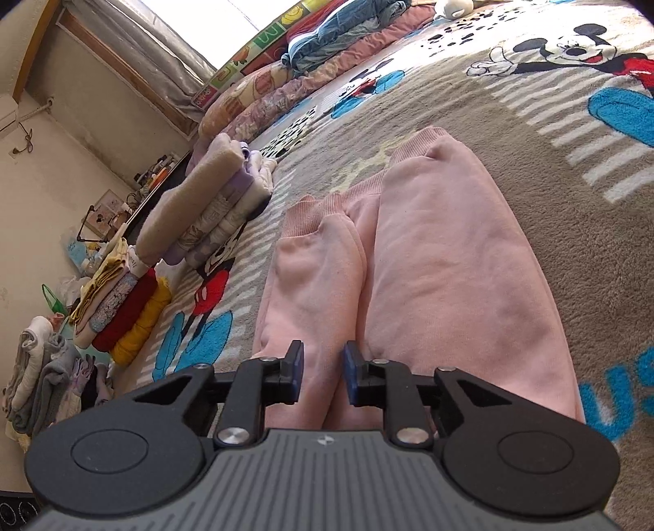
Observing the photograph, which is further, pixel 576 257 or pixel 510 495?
pixel 576 257

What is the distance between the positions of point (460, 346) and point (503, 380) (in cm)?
2.6

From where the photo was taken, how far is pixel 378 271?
7.12 inches

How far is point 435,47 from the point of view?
18.80 inches

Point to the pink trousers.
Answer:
(429, 266)

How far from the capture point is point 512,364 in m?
0.099

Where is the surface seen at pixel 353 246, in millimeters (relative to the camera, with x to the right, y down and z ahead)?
(22, -21, 219)

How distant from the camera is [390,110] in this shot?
0.374m

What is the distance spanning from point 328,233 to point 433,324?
12.8 cm

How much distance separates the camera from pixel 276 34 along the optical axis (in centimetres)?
119.6

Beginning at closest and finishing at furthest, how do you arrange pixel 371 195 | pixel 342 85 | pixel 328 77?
pixel 371 195 → pixel 342 85 → pixel 328 77

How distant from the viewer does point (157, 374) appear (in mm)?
360

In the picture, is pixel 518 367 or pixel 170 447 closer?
pixel 170 447

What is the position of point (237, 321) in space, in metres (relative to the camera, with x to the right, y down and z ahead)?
(-0.084, 0.045, 0.290)

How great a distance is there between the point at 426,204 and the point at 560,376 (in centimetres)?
13.3

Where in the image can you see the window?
(196, 24)

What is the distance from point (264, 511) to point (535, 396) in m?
0.096

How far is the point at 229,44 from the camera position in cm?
126.9

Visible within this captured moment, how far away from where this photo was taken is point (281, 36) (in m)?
1.205
